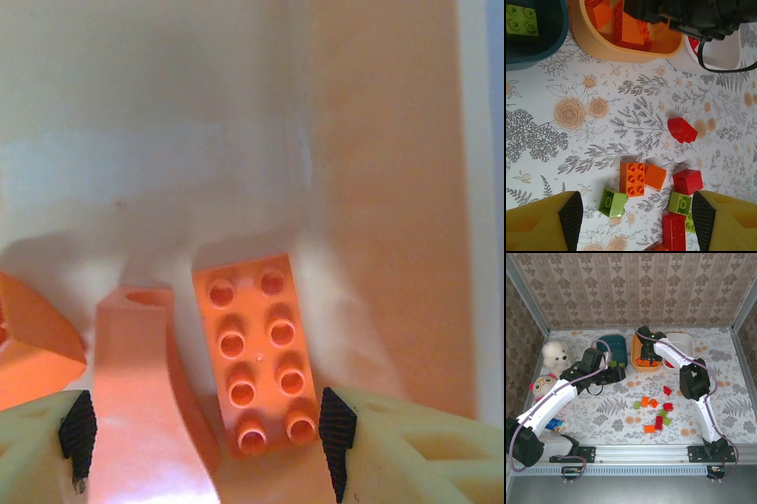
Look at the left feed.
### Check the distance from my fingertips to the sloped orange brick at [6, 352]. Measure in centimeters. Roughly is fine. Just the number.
6

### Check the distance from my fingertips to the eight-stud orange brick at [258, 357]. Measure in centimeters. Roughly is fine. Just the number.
4

